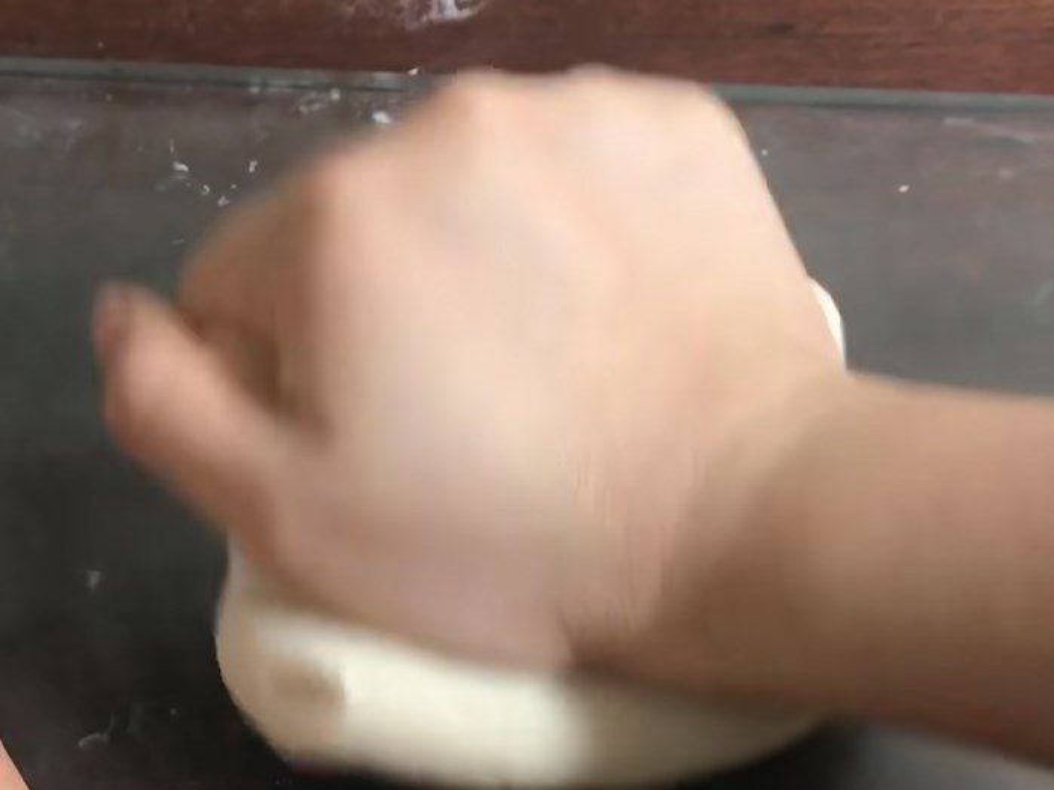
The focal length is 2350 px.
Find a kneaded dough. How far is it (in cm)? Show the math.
Location: (466, 703)
Opposite edges: (222, 676), (805, 730)
Apparent size = √((805 - 222)² + (730 - 676)²) = 585 px
Actual size ≈ 10.5 cm
Distance = focal length × actual size / apparent size = 2350 × 10.5 / 585 = 42.2 cm
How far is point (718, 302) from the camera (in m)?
0.425
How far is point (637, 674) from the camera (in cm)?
41.8
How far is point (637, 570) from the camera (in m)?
0.404
